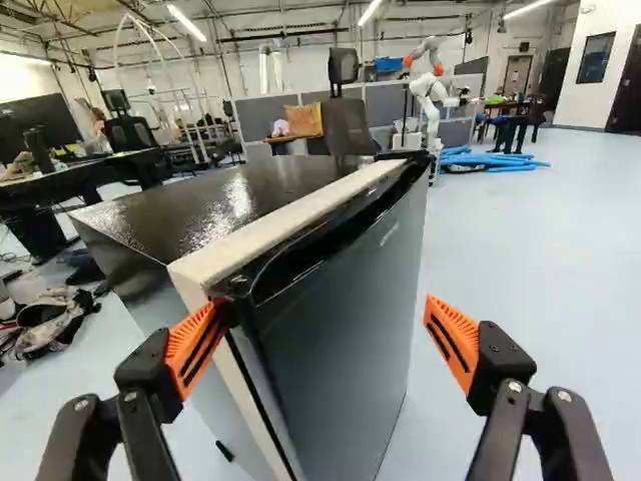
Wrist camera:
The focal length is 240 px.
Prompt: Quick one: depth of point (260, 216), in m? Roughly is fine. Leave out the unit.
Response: 0.26

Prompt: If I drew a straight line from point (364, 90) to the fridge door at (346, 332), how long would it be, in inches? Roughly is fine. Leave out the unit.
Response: 146

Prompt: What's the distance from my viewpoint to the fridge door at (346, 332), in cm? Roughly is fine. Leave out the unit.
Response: 29

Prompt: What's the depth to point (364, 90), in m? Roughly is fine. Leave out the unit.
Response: 3.22

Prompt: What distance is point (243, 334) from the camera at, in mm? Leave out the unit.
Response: 170

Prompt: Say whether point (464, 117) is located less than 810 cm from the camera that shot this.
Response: Yep.

